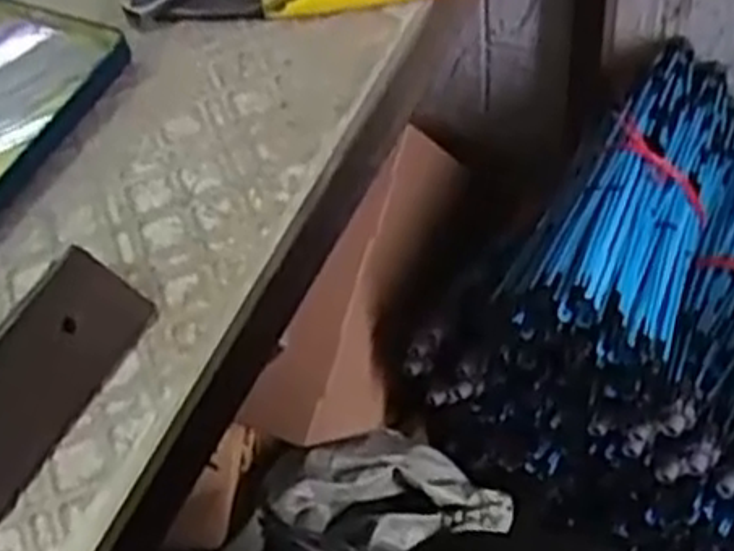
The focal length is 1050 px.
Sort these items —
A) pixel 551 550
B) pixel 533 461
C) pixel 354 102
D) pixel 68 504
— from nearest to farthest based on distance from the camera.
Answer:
pixel 68 504 → pixel 354 102 → pixel 551 550 → pixel 533 461

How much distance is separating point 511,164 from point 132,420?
0.800 meters

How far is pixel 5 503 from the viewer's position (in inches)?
12.92

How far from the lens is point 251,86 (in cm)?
42.9

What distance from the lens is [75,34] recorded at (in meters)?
0.452

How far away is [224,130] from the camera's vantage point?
41.7 centimetres

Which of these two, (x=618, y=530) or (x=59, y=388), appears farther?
(x=618, y=530)

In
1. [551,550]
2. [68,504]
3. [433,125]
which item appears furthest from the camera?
[433,125]

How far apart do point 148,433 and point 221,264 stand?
69mm

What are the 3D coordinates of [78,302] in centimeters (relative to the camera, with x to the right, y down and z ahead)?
(-9.7, 0.9, 35.3)

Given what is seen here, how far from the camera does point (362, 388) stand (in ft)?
2.846

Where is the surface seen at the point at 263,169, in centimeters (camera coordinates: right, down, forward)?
(-3.9, -4.0, 40.0)

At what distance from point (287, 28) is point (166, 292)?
136mm

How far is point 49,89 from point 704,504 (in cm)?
60.7

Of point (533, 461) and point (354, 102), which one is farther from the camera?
point (533, 461)

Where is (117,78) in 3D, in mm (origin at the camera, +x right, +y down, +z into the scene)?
(-103, -81, 438)

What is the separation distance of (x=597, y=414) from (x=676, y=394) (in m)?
0.069

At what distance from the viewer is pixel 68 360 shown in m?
0.348

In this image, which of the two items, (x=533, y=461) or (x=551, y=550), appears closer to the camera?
(x=551, y=550)

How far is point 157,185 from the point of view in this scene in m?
0.403

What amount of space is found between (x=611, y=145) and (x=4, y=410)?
1.816 feet

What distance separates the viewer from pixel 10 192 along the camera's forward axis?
40.9 cm

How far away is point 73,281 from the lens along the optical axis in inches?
13.94
